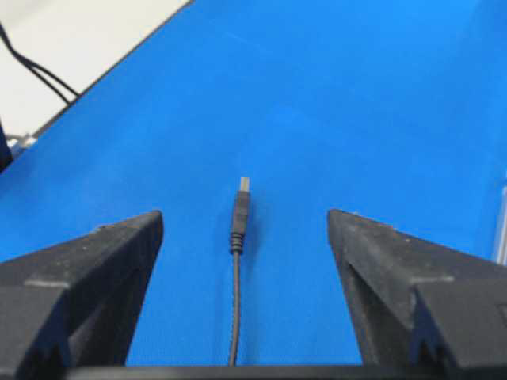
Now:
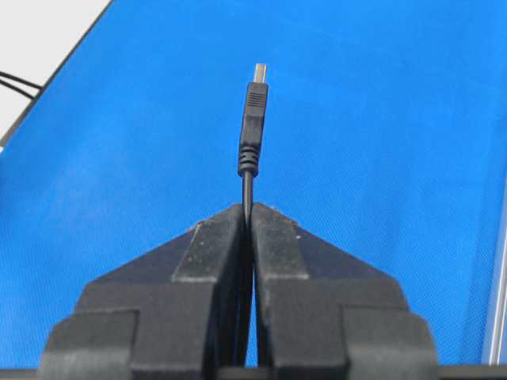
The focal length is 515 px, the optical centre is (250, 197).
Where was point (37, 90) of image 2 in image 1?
[74, 96]
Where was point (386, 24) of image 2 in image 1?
[392, 85]
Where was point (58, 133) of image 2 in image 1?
[88, 132]
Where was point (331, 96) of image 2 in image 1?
[338, 137]
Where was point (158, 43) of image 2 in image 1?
[188, 71]
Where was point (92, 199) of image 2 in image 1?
[111, 192]
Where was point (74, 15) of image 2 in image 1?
[114, 38]
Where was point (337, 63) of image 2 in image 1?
[346, 111]
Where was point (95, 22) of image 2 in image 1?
[134, 46]
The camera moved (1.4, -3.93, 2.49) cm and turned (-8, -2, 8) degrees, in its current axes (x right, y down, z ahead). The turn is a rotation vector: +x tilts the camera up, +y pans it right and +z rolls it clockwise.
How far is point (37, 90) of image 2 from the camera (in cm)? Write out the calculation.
Same point in image 1: (74, 96)
Lens distortion: small
With the camera's turn undone = (74, 96) rotated by (8, 2, -8) degrees = (70, 46)
Disparity in y = 46 - 90 = -44 px
Pixels from centre = 46 - 197 = -151 px
Depth = (focal length × move down - pixels from centre × move ahead) / disparity = (515 × (-3.93) - (-151) × 2.49) / (-44) = (-2023.95 - (-375.99)) / (-44) = -1647.96 / (-44) = 37.5 cm
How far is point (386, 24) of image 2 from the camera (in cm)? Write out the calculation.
Same point in image 1: (392, 85)
Lens distortion: small
With the camera's turn undone = (392, 85) rotated by (8, 2, -8) degrees = (395, -16)
Disparity in y = -16 - 24 = -40 px
Pixels from centre = -16 - 197 = -213 px
Depth = (focal length × move down - pixels from centre × move ahead) / disparity = (515 × (-3.93) - (-213) × 2.49) / (-40) = (-2023.95 - (-530.37)) / (-40) = -1493.58 / (-40) = 37.3 cm
